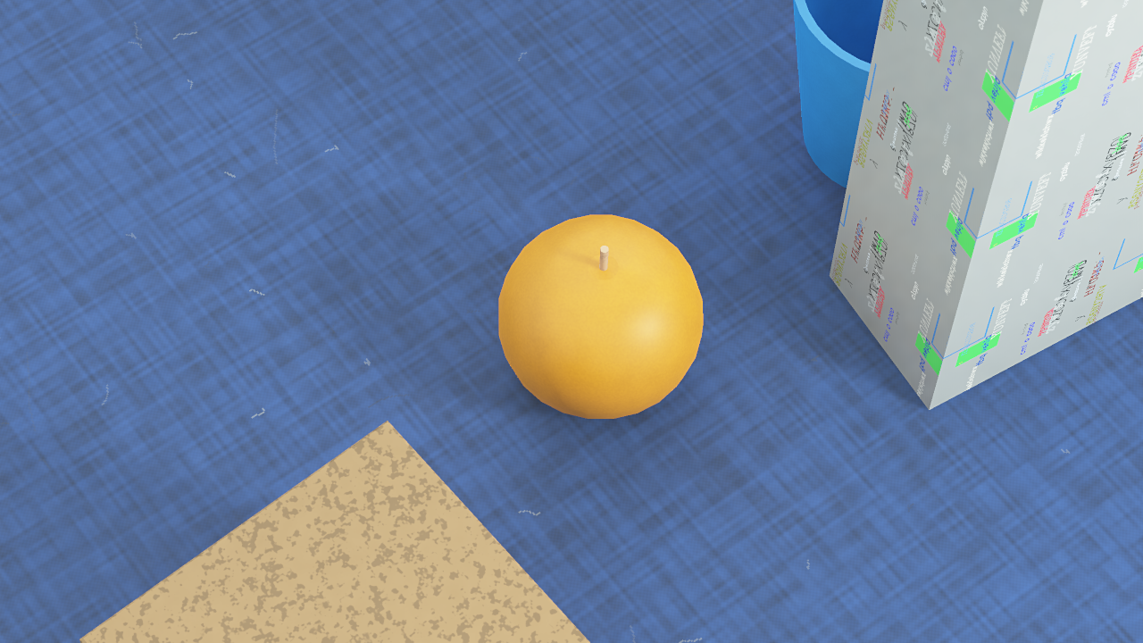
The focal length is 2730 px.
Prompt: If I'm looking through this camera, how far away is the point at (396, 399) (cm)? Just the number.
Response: 85.4

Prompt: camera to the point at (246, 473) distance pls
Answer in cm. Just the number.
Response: 83.9

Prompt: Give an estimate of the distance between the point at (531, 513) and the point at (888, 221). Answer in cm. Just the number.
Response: 14.0

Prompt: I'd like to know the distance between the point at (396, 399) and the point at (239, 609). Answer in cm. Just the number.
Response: 14.3

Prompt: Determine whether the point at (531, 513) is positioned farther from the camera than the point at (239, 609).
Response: yes

